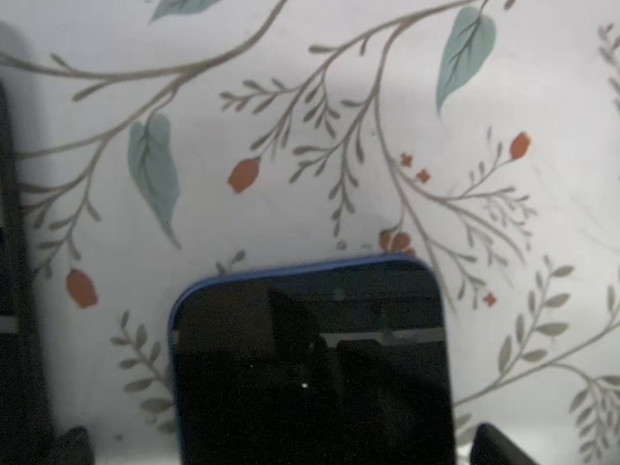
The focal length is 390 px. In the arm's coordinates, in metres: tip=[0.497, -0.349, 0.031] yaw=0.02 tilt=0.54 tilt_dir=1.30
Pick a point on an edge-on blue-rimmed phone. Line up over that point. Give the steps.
Edge-on blue-rimmed phone: pixel (307, 352)
Going straight down, the gripper lands at: (273, 430)
Offset right in the picture ≈ 0.008 m
Offset up in the picture ≈ 0.019 m
Picture right, in the arm's axes = (cos(yaw), sin(yaw)) = (cos(0.02), sin(0.02)) = (1.000, 0.020)
Picture up, in the arm's axes = (-sin(yaw), cos(yaw)) = (-0.020, 1.000)
Move = offset right * picture right + offset up * picture up = 0.008 * (1.000, 0.020) + 0.019 * (-0.020, 1.000) = (0.008, 0.019) m
Goal = tip + move = (0.497, -0.349) + (0.008, 0.019) = (0.505, -0.330) m
Length of the move = sqrt(0.008^2 + 0.019^2) = 0.021 m
Already lined up (within 0.02 m)? 0.021 >= 0.02, so no
